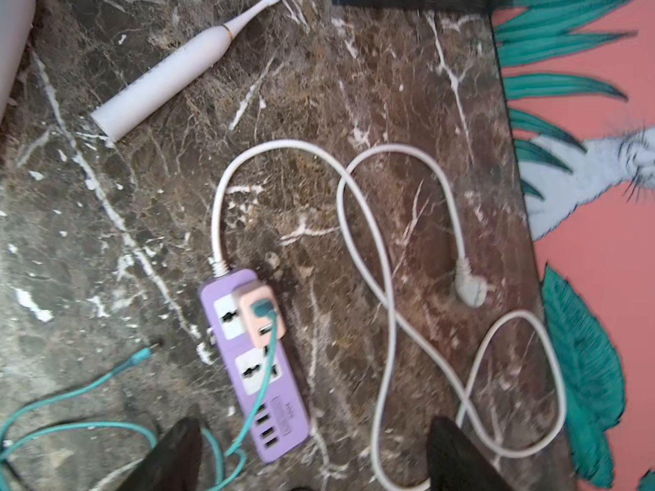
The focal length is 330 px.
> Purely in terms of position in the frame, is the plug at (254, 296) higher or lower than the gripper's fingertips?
higher
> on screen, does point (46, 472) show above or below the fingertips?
below
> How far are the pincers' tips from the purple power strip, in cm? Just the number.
22.9
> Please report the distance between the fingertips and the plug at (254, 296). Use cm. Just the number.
18.7
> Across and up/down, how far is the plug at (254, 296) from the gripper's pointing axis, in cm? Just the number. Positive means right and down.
-4.9, 7.3
